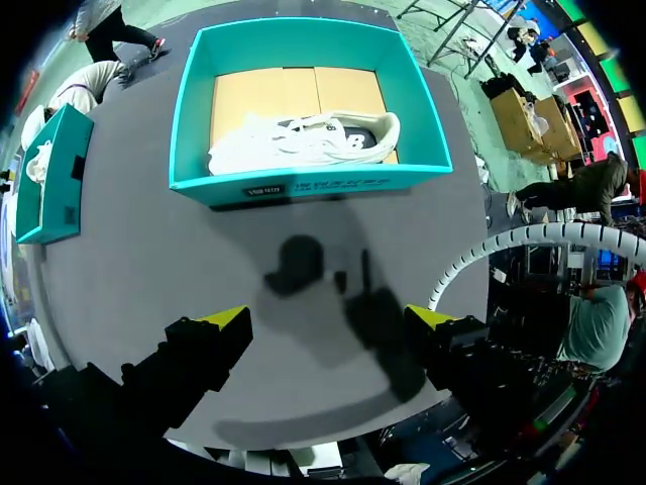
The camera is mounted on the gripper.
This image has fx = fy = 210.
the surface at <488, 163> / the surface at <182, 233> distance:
210.5 cm
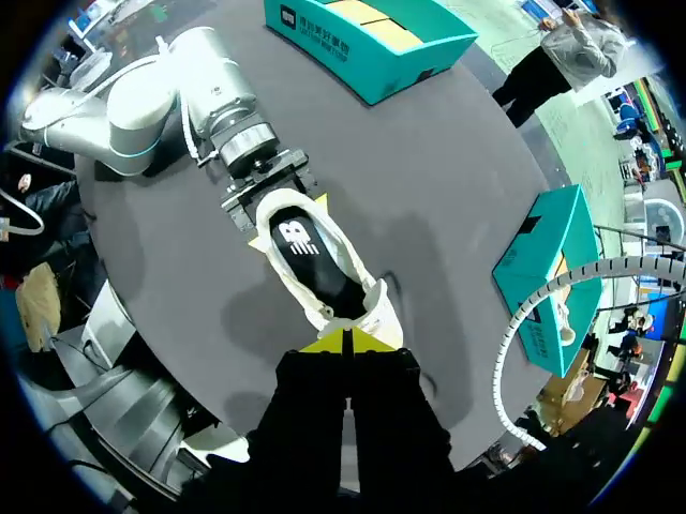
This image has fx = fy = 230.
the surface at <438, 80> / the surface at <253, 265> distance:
54.1 cm
